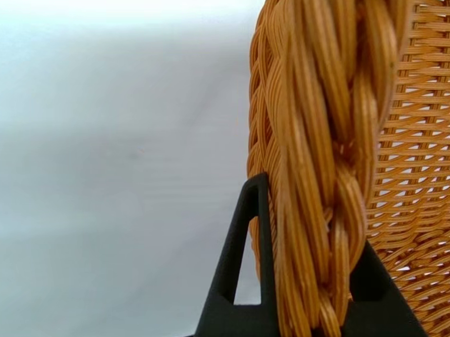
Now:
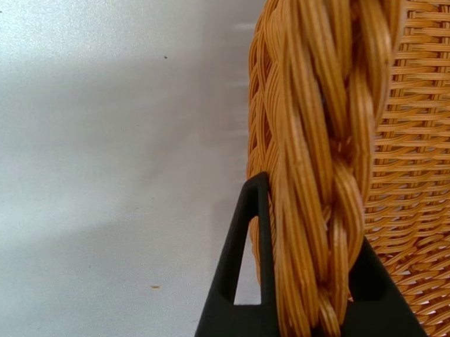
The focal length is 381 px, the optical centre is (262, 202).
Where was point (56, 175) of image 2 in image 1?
[73, 47]
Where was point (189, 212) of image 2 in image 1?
[163, 103]
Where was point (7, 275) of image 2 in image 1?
[27, 113]
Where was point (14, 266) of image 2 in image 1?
[32, 107]
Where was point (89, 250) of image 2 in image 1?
[87, 112]
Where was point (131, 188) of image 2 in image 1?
[123, 72]
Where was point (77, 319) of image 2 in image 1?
[70, 166]
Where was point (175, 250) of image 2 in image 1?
[150, 131]
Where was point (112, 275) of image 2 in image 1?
[100, 137]
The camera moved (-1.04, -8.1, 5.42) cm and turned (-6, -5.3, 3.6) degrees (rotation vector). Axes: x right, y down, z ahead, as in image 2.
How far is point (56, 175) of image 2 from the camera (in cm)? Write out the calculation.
Same point in image 1: (73, 47)
Lens distortion: small
Corrected for the turn = (73, 47) rotated by (6, 5.3, -3.6) degrees = (97, 18)
Parallax in y = 18 - 175 = -157 px
Pixels from centre = 18 - 202 = -184 px
Depth = (focal length × move down - pixels from centre × move ahead) / parallax = (381 × (-8.1) - (-184) × 5.42) / (-157) = (-3086.1 - (-997.28)) / (-157) = -2088.82 / (-157) = 13.3 cm
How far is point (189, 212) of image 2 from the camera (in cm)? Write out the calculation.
Same point in image 1: (163, 103)
Lens distortion: small
Corrected for the turn = (163, 103) rotated by (6, 5.3, -3.6) degrees = (190, 67)
Parallax in y = 67 - 212 = -145 px
Pixels from centre = 67 - 202 = -135 px
Depth = (focal length × move down - pixels from centre × move ahead) / parallax = (381 × (-8.1) - (-135) × 5.42) / (-145) = (-3086.1 - (-731.7)) / (-145) = -2354.4 / (-145) = 16.2 cm
